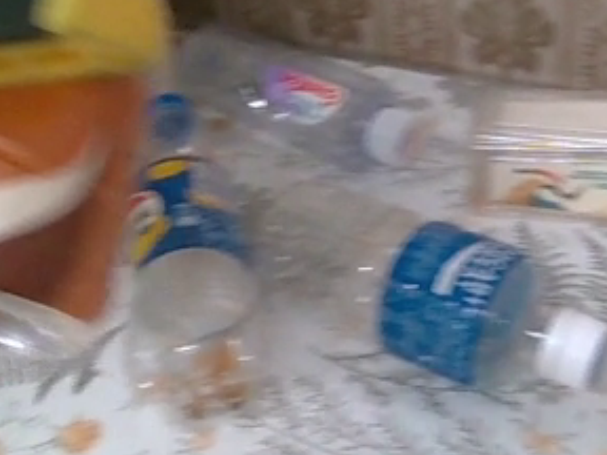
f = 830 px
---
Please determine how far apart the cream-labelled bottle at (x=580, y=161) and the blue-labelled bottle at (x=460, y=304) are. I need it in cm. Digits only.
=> 12.8
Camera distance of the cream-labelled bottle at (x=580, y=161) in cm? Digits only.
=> 40.7
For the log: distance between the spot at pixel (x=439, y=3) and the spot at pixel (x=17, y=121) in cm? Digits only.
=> 45.8
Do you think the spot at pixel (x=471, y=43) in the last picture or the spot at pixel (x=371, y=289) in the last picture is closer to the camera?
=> spot at pixel (x=371, y=289) in the last picture
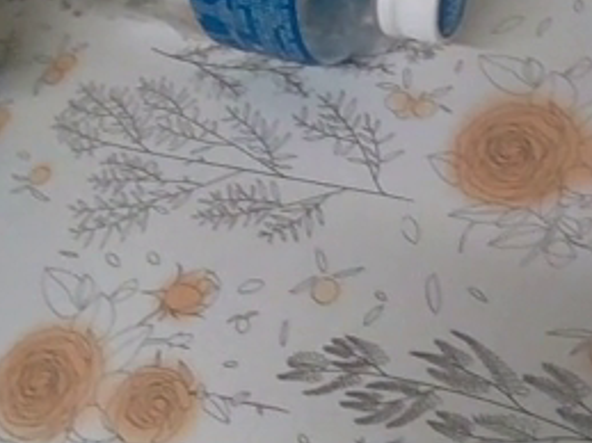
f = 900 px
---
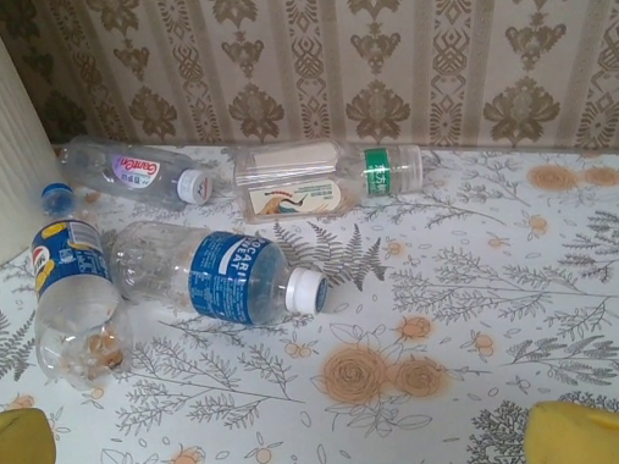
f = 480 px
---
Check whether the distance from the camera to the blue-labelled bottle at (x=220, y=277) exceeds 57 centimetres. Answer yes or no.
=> No.
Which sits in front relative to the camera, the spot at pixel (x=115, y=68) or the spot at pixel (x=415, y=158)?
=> spot at pixel (x=415, y=158)
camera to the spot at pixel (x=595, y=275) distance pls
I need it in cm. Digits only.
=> 35.3
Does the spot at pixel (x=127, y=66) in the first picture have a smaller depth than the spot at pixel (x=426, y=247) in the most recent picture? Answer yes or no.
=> Yes.
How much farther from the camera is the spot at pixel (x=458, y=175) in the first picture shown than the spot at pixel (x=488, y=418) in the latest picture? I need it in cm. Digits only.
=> 20.1
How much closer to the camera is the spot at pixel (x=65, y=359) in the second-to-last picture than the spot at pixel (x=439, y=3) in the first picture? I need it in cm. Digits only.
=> 28.0
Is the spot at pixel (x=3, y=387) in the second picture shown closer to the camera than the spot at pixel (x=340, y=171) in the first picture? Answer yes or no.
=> Yes.
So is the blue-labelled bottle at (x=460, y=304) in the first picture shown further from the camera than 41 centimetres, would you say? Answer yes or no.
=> No.
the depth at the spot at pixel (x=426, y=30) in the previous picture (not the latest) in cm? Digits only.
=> 29.1
